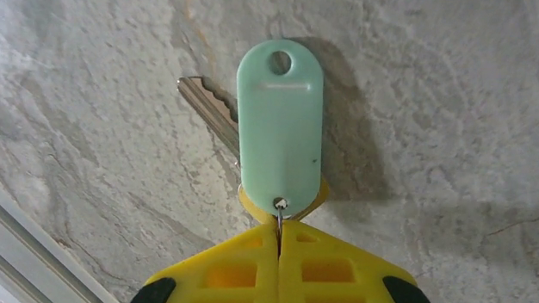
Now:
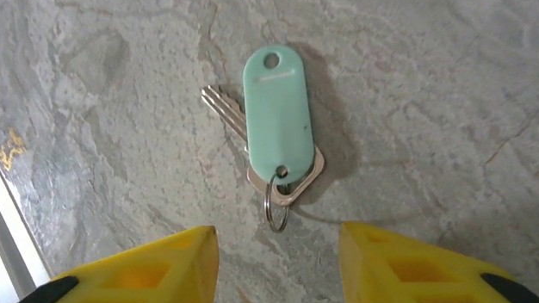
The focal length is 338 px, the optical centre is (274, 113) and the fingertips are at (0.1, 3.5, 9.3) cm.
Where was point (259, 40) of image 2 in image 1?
[263, 39]
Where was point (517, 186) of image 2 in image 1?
[507, 257]
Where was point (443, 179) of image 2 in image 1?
[441, 237]
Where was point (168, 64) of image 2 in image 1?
[127, 40]
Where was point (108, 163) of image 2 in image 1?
[69, 142]
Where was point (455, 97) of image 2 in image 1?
[490, 173]
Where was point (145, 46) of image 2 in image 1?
[84, 0]
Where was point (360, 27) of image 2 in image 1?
[409, 62]
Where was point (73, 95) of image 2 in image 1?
out of view
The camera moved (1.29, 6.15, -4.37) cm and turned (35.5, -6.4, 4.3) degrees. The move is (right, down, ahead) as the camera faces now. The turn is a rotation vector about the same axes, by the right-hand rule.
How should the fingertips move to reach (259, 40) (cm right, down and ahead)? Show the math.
Same point in image 1: (263, 39)
Lens distortion: small
Corrected for the turn = (263, 39) rotated by (-35.5, 6.4, -4.3) degrees = (305, 257)
Shift in y = 257 - 40 = 217 px
Pixels from centre = 257 - 113 = 144 px
Depth = (focal length × move down - pixels from centre × move ahead) / shift = (338 × 6.15 - 144 × (-4.37)) / 217 = (2078.7 - (-629.28)) / 217 = 2707.98 / 217 = 12.5 cm
Right of the camera = (x - centre x) × depth / focal length = (259 - 274) × 12.5 / 338 = -0.6 cm
Down from the camera = (y - centre y) × depth / focal length = (40 - 113) × 12.5 / 338 = -2.7 cm
Offset = (right, down, depth) - fingertips = (-0.6, -2.7, 12.5) - (0.1, 3.5, 9.3) = (-0.7, -6.2, 3.2) cm
Would closing now pinch that exact spot? no
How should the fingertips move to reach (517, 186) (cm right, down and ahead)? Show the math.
Same point in image 1: (507, 257)
Lens distortion: small
Corrected for the turn = (507, 257) rotated by (-35.5, 6.4, -4.3) degrees = (828, 683)
Shift in y = 683 - 186 = 497 px
Pixels from centre = 683 - 113 = 570 px
Depth = (focal length × move down - pixels from centre × move ahead) / shift = (338 × 6.15 - 570 × (-4.37)) / 497 = (2078.7 - (-2490.9)) / 497 = 4569.6 / 497 = 9.2 cm
Right of the camera = (x - centre x) × depth / focal length = (517 - 274) × 9.2 / 338 = 6.6 cm
Down from the camera = (y - centre y) × depth / focal length = (186 - 113) × 9.2 / 338 = 2.0 cm
Offset = (right, down, depth) - fingertips = (6.6, 2.0, 9.2) - (0.1, 3.5, 9.3) = (6.5, -1.5, -0.1) cm
Would closing now pinch that exact spot? no
